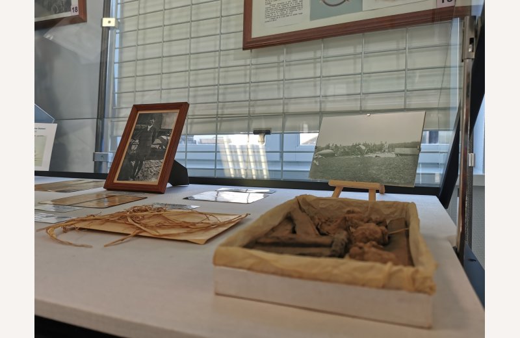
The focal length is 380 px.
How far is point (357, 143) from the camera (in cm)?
86.2
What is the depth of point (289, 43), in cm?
115.1
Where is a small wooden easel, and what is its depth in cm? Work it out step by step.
Position in the image: (358, 186)
Edge pixels: (329, 184), (384, 190)
Apparent span = √((384 - 329)² + (190 - 184)²) = 55 px
Physical span ≈ 11.3 cm
Distance from the camera = focal length · physical span / apparent span = 380 · 11.3 / 55 = 78.1 cm
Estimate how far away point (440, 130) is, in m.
1.018
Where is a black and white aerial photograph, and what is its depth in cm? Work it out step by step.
Position in the image: (370, 147)
Edge pixels: (312, 156), (419, 142)
Apparent span = √((419 - 312)² + (156 - 142)²) = 108 px
Physical span ≈ 23.6 cm
Distance from the camera = focal length · physical span / apparent span = 380 · 23.6 / 108 = 83.0 cm
